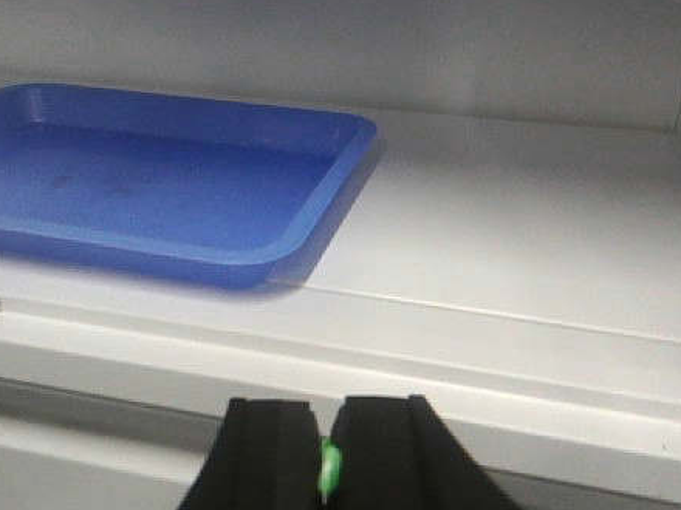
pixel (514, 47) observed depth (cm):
69.5
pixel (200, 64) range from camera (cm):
76.9
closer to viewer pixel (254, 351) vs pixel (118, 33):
pixel (254, 351)
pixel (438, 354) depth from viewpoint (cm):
36.9
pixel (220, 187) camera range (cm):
54.0
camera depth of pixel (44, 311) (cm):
39.3
